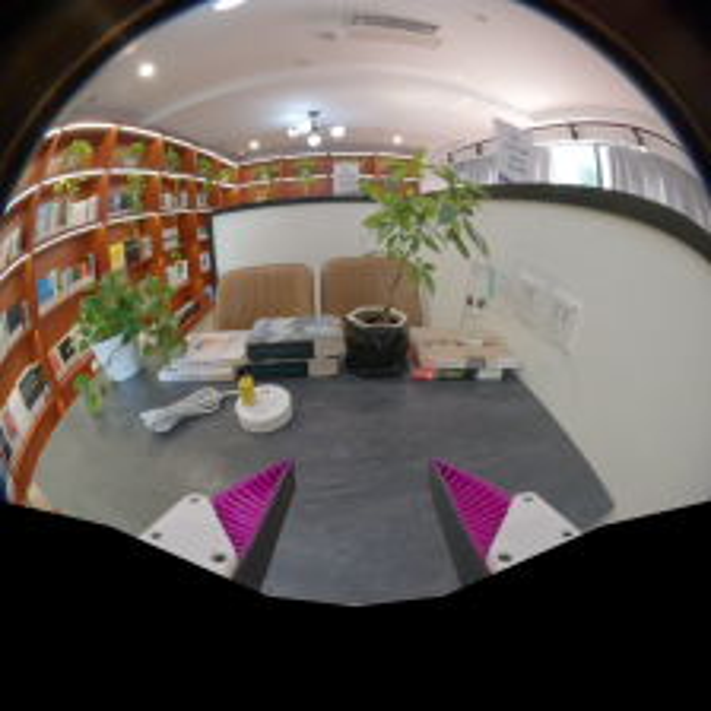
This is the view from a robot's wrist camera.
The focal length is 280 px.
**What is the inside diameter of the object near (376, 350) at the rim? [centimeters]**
10.9 cm

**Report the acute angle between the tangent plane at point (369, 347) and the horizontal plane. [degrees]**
89 deg

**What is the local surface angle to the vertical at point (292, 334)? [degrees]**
88 deg

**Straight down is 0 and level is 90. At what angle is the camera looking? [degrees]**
61 deg

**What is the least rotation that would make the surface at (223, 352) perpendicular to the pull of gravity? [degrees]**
3 deg

